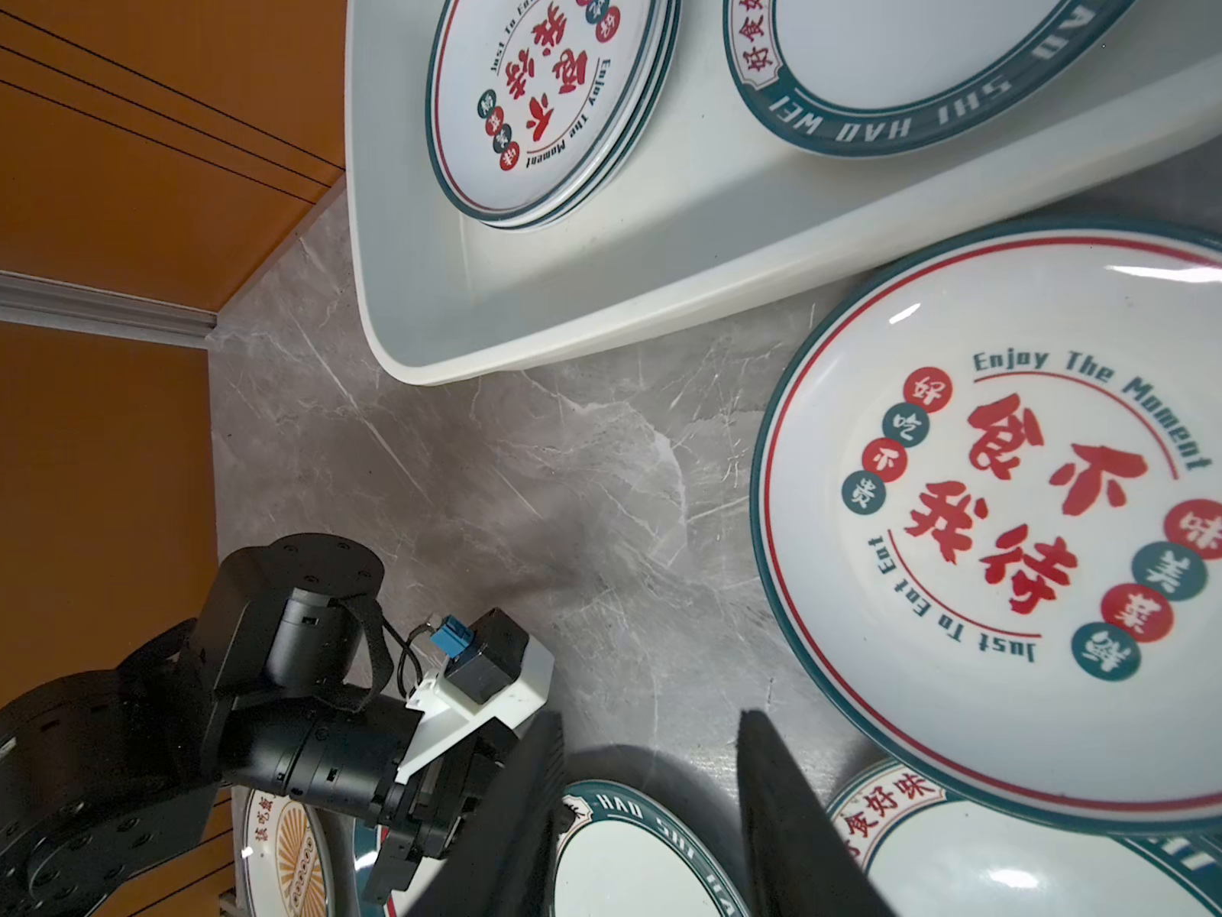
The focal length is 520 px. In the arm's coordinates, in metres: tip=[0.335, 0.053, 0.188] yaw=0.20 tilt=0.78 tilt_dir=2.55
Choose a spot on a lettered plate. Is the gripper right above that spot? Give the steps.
Lettered plate: pixel (948, 857)
Where the gripper would land: (853, 583)
Offset right in the image: about 0.033 m
Offset up in the image: about -0.106 m
Image right, in the arm's axes = (cos(yaw), sin(yaw)) = (cos(0.20), sin(0.20)) = (0.980, 0.199)
Image up, in the arm's axes = (-sin(yaw), cos(yaw)) = (-0.199, 0.980)
Move = offset right * image right + offset up * image up = 0.033 * (0.980, 0.199) + (-0.106) * (-0.199, 0.980) = (0.053, -0.097) m
Target = tip + move = (0.335, 0.053) + (0.053, -0.097) = (0.388, -0.044) m
Length of the move = sqrt(0.053^2 + (-0.097)^2) = 0.111 m
Lined up (within 0.02 m)? 0.111 >= 0.02, so no
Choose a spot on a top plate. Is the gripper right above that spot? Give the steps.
Top plate: pixel (541, 65)
Where the gripper would land: (853, 583)
Offset right in the image: about -0.178 m
Offset up in the image: about 0.289 m
Image right, in the arm's axes = (cos(yaw), sin(yaw)) = (cos(0.20), sin(0.20)) = (0.980, 0.199)
Image up, in the arm's axes = (-sin(yaw), cos(yaw)) = (-0.199, 0.980)
Move = offset right * image right + offset up * image up = -0.178 * (0.980, 0.199) + 0.289 * (-0.199, 0.980) = (-0.232, 0.248) m
Target = tip + move = (0.335, 0.053) + (-0.232, 0.248) = (0.103, 0.301) m
Length of the move = sqrt((-0.232)^2 + 0.248^2) = 0.340 m
Lined up (within 0.02 m)? 0.340 >= 0.02, so no
